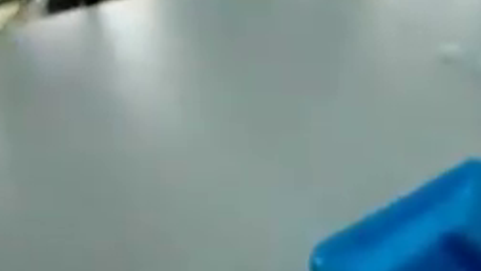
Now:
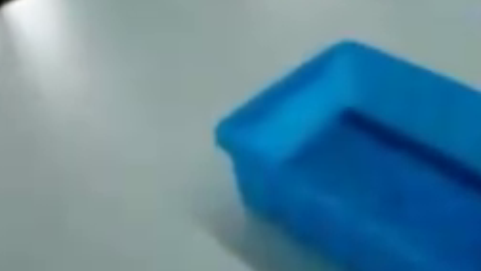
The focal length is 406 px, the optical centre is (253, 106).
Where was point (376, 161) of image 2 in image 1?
out of view
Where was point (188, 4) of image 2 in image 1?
[294, 56]
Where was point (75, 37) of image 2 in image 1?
[165, 61]
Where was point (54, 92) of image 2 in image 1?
[127, 121]
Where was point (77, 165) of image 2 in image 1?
[133, 220]
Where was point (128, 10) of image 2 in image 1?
[229, 46]
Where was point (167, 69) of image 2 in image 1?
[259, 130]
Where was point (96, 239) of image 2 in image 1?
out of view
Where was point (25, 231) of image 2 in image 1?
out of view
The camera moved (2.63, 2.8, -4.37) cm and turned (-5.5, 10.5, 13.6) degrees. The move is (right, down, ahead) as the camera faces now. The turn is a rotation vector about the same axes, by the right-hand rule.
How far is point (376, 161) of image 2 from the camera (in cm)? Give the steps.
In image 1: out of view, so can't triangulate
Depth by eye ≈ 25.0 cm
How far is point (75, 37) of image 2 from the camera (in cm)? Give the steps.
In image 1: (165, 61)
Lens distortion: too large to triangulate
Depth by eye ≈ 46.1 cm
